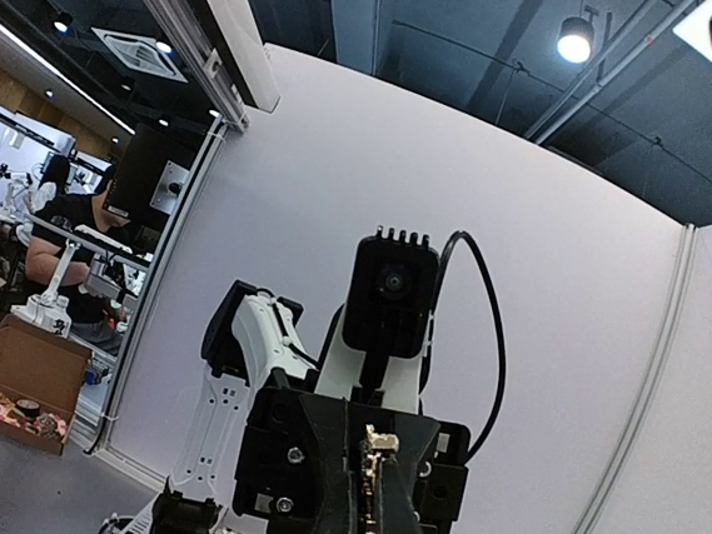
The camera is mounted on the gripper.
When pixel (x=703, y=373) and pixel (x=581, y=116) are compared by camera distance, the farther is pixel (x=581, y=116).
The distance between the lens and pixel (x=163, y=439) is 751 mm.
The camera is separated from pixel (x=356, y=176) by 800 mm.
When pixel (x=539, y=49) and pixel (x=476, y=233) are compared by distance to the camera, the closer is pixel (x=476, y=233).
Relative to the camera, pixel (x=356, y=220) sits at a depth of 793 mm.
